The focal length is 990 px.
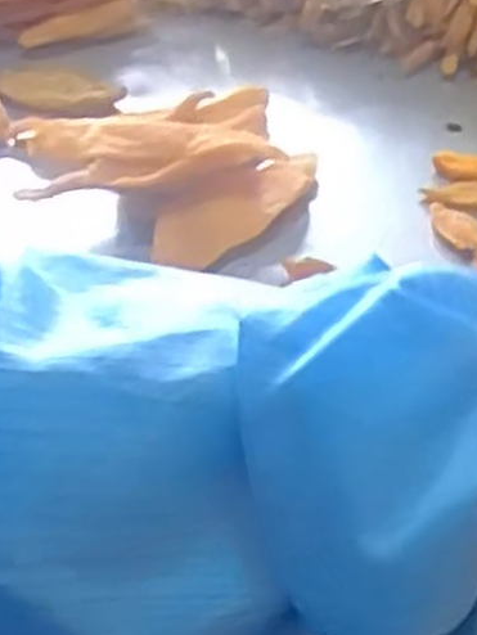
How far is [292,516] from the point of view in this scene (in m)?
0.243

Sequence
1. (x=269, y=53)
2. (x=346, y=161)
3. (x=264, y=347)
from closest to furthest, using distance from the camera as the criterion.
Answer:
1. (x=264, y=347)
2. (x=346, y=161)
3. (x=269, y=53)

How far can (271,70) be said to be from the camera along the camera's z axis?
82.8 centimetres

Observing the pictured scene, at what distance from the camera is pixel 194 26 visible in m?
0.871

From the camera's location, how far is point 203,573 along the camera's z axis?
10.31 inches

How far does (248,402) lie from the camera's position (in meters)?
0.249

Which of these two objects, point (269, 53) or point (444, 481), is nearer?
point (444, 481)

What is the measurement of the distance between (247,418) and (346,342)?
3.2cm

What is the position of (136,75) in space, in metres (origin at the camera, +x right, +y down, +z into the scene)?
(-0.077, -0.188, 0.789)

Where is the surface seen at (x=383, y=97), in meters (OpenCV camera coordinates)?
(0.116, -0.176, 0.786)

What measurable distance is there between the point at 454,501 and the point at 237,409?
60 millimetres

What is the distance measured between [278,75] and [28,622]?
2.064 ft

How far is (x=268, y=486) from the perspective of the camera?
0.814 ft

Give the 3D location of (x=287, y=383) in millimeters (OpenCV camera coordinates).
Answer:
(12, 16, 244)

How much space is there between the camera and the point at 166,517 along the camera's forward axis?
0.850 feet

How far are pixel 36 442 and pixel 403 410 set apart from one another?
3.69 inches

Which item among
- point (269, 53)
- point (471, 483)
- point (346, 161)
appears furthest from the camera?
point (269, 53)

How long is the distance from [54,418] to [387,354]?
0.284 ft

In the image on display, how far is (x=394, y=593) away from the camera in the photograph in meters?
0.228

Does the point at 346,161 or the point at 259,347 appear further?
the point at 346,161

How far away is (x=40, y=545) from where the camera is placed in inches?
10.13

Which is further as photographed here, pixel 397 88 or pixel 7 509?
pixel 397 88

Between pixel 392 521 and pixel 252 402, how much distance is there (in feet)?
0.153
